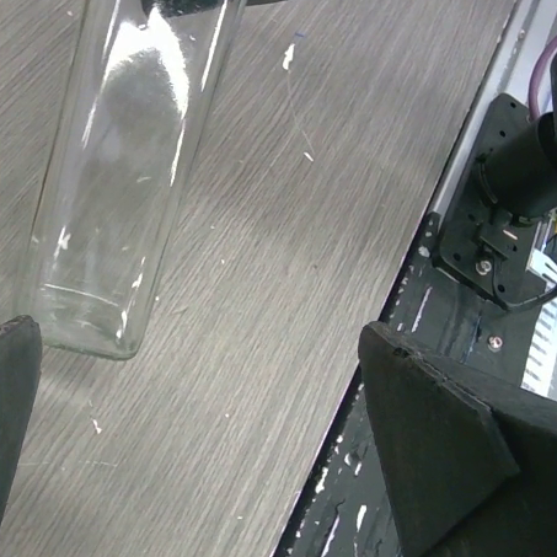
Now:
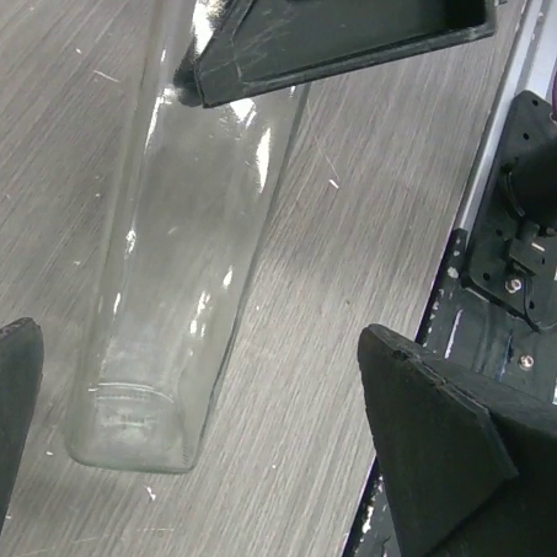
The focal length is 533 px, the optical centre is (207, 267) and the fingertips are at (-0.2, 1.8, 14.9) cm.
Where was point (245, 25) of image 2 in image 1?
out of view
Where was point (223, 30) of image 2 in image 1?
out of view
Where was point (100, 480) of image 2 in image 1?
[46, 405]
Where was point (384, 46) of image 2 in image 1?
out of view
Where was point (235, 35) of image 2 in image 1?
out of view
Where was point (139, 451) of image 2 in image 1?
[81, 339]
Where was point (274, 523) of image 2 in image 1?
[223, 472]
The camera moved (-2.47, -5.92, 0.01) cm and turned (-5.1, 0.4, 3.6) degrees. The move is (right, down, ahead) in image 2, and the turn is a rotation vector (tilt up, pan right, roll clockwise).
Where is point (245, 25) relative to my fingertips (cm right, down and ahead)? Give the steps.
In image 1: out of view, so can't triangulate
Depth ≈ 14.4 cm
Right of the camera = (x - centre x) · depth / focal length = (245 - 207) · 14.4 / 533 = 1.0 cm
Down from the camera = (y - centre y) · depth / focal length = (25 - 267) · 14.4 / 533 = -6.5 cm
From the fingertips = (right, down, depth) - fingertips = (1.0, -6.5, 14.4) - (-0.2, 1.8, 14.9) = (1.2, -8.3, -0.5) cm
If I closed now, would that point be between the fingertips? no
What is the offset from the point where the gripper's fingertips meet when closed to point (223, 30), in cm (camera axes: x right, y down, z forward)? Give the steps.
In image 1: out of view, so can't triangulate
Depth ≈ 14.4 cm
Right of the camera = (x - centre x) · depth / focal length = (223 - 207) · 14.4 / 533 = 0.4 cm
Down from the camera = (y - centre y) · depth / focal length = (30 - 267) · 14.4 / 533 = -6.4 cm
From the fingertips = (right, down, depth) - fingertips = (0.4, -6.4, 14.4) - (-0.2, 1.8, 14.9) = (0.6, -8.2, -0.5) cm
If I closed now, would that point be between the fingertips? no
